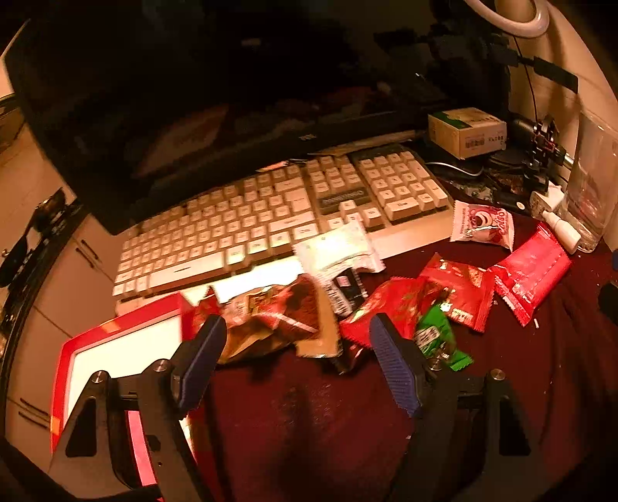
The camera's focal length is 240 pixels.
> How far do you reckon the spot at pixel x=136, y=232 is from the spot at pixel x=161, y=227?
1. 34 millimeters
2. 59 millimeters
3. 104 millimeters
2
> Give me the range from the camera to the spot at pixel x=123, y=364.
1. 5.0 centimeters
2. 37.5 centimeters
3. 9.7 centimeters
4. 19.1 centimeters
4
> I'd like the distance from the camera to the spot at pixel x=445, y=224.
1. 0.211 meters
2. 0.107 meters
1
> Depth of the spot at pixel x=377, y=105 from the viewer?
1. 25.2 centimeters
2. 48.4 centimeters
1
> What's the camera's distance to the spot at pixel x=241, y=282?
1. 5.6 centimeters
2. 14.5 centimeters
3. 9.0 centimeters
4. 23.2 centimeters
4
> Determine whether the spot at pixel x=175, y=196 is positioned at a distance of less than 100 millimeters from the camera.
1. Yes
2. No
2
